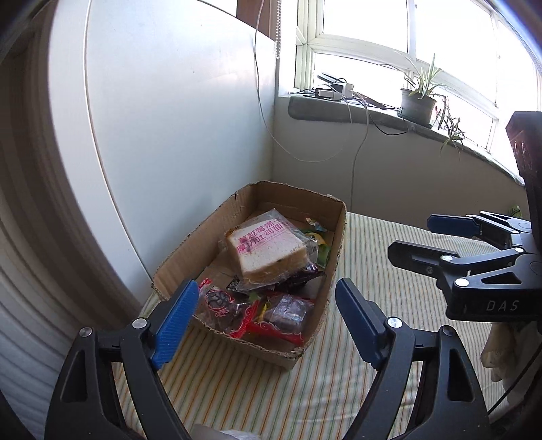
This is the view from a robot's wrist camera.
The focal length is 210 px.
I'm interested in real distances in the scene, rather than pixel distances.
how far between the point at 96,285 and the point at 129,271
No need to be exact. Say it as you would aloud.
Answer: Three inches
For this image, determine the depth of the point at 279,258. No need to be exact. Say it as you would aloud.
Answer: Nine inches
Estimate the distance between the camera and the point at 129,271. No need to be exact. Say it as you would aloud.
Answer: Eight inches
Determine whether the point at 218,159 is located at a distance greater than 7 inches from the camera.
Answer: Yep
In the actual world, the point at 330,388 is how far from the point at 279,258? No need to be exact. Say it as you would aloud.
Answer: Six inches
